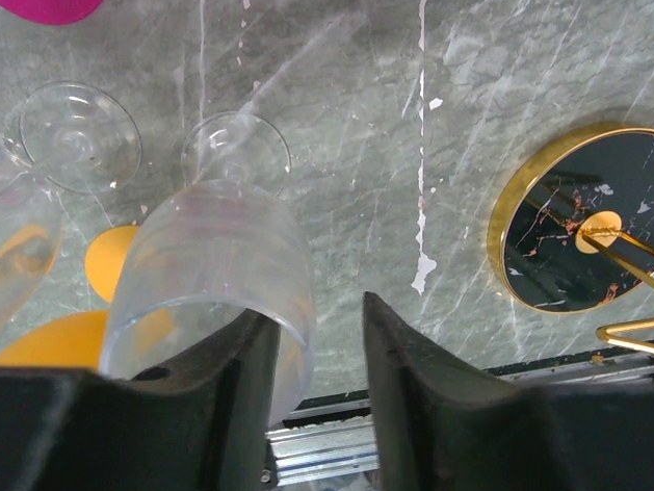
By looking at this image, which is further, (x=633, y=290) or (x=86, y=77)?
(x=633, y=290)

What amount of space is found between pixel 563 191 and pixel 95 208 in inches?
12.61

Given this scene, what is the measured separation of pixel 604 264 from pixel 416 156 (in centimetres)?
18.0

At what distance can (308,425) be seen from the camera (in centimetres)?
40.0

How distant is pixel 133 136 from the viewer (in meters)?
0.250

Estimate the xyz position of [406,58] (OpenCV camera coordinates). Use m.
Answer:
(0.048, -0.114, 0.248)

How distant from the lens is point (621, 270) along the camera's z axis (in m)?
0.325

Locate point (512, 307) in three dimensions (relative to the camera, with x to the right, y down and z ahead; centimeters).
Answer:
(16.3, 5.5, 35.7)

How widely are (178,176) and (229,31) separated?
0.094 meters

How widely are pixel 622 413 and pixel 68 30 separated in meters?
0.282

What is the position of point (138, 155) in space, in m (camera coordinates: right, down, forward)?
(-0.119, -0.057, 0.256)

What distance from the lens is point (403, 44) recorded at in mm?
244

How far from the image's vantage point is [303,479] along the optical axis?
43.7 centimetres

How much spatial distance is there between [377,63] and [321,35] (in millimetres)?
38

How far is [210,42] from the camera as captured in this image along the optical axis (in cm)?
23.1

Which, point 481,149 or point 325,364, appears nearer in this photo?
point 481,149

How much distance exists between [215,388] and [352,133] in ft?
0.735

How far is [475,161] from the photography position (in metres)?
0.286

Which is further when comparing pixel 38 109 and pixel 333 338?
pixel 333 338

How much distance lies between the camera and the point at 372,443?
0.425 metres

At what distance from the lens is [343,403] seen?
0.400 metres

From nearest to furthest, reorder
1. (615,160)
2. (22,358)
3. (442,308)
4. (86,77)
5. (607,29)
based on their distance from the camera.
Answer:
(22,358)
(86,77)
(607,29)
(615,160)
(442,308)

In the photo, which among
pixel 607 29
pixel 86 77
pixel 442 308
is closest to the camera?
pixel 86 77
